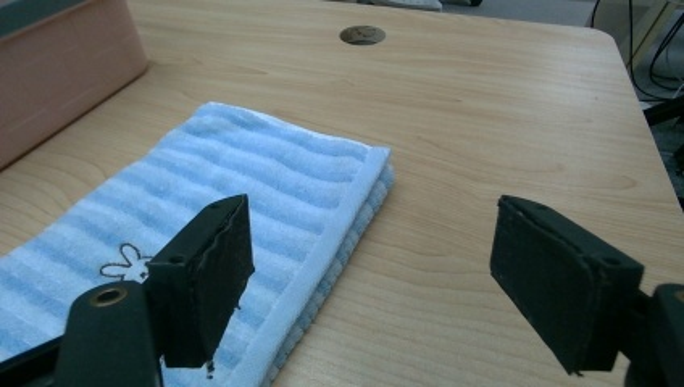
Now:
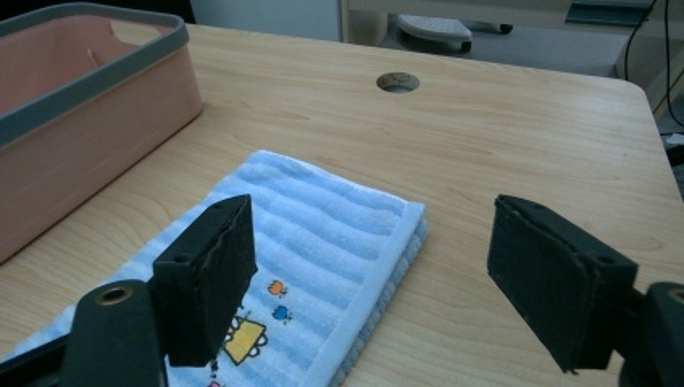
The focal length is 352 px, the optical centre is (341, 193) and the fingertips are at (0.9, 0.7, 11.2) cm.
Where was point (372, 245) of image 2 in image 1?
[332, 193]
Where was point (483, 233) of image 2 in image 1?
[453, 180]
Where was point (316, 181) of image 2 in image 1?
[272, 131]
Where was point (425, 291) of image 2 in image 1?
[391, 240]
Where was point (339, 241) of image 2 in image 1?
[297, 191]
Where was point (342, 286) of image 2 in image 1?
[299, 237]
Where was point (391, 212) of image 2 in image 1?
[352, 157]
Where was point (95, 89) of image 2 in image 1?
[1, 28]
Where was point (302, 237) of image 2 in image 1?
[255, 190]
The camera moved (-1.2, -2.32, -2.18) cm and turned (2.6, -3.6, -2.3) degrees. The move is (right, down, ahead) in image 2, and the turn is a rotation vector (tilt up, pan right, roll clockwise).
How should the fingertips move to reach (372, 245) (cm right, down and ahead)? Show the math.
Same point in image 1: (332, 193)
Lens distortion: small
Without the rotation = (332, 193) rotated by (-2.6, 3.6, 2.3) degrees = (354, 209)
Parallax in y = 209 − 245 = -36 px
Pixels from centre = 209 − 193 = 16 px
Depth = (focal length × move down − pixels from centre × move ahead) ÷ parallax = (352 × (-2.32) − 16 × (-2.18)) ÷ (-36) = (-816.64 − (-34.88)) ÷ (-36) = -781.76 ÷ (-36) = 21.7 cm
Right of the camera = (x − centre x) × depth ÷ focal length = (372 − 341) × 21.7 ÷ 352 = 1.9 cm
Down from the camera = (y − centre y) × depth ÷ focal length = (245 − 193) × 21.7 ÷ 352 = 3.2 cm
From the fingertips = (right, down, depth) − fingertips = (1.9, 3.2, 21.7) − (0.9, 0.7, 11.2) = (1.0, 2.5, 10.5) cm
If I closed now, would that point be between the fingertips? no
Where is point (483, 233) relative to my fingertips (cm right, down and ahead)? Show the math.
Same point in image 1: (453, 180)
Lens distortion: small
Without the rotation = (453, 180) rotated by (-2.6, 3.6, 2.3) degrees = (478, 201)
Parallax in y = 201 − 233 = -32 px
Pixels from centre = 201 − 193 = 8 px
Depth = (focal length × move down − pixels from centre × move ahead) ÷ parallax = (352 × (-2.32) − 8 × (-2.18)) ÷ (-32) = (-816.64 − (-17.44)) ÷ (-32) = -799.2 ÷ (-32) = 25.0 cm
Right of the camera = (x − centre x) × depth ÷ focal length = (483 − 341) × 25.0 ÷ 352 = 10.1 cm
Down from the camera = (y − centre y) × depth ÷ focal length = (233 − 193) × 25.0 ÷ 352 = 2.8 cm
From the fingertips = (right, down, depth) − fingertips = (10.1, 2.8, 25.0) − (0.9, 0.7, 11.2) = (9.2, 2.1, 13.8) cm
If I closed now, would that point be between the fingertips? no
